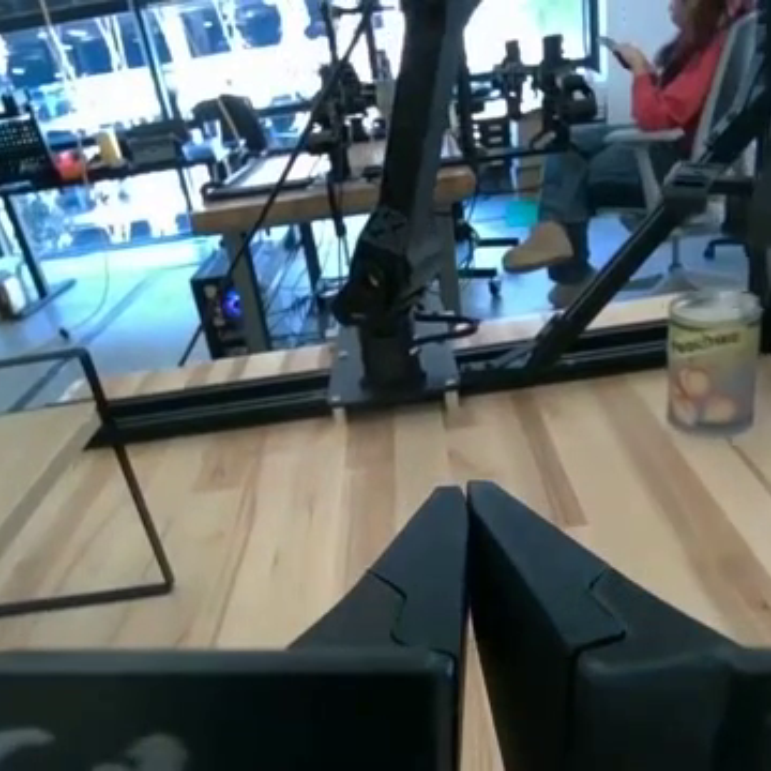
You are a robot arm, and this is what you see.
From where the picture was taken, the can seen at column 716, row 313 is about 51.5 centimetres away.
The estimate for the length of the can seen at column 716, row 313 is 11.3 centimetres.
